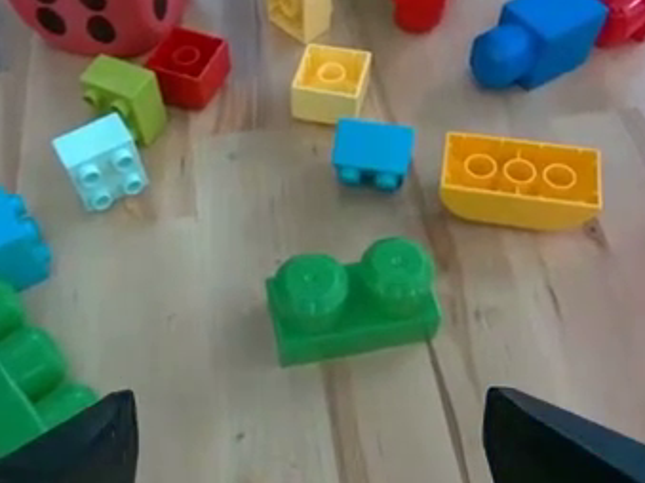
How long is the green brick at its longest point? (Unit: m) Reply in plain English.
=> That's around 0.060 m.
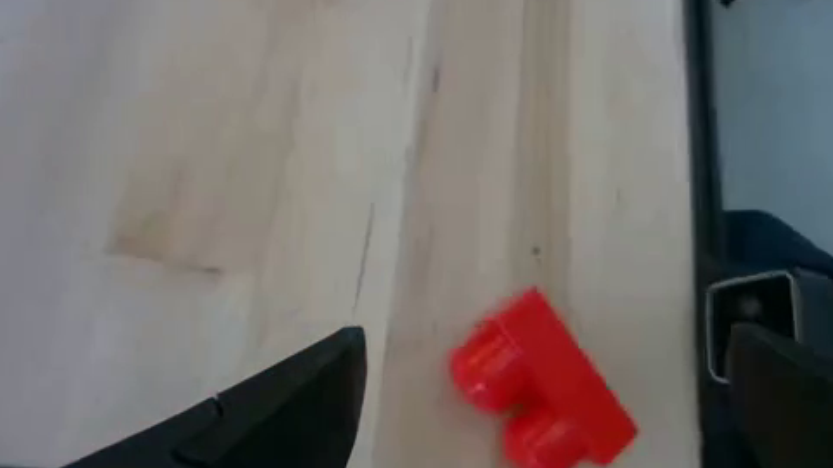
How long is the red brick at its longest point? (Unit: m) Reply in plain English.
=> That's around 0.059 m.
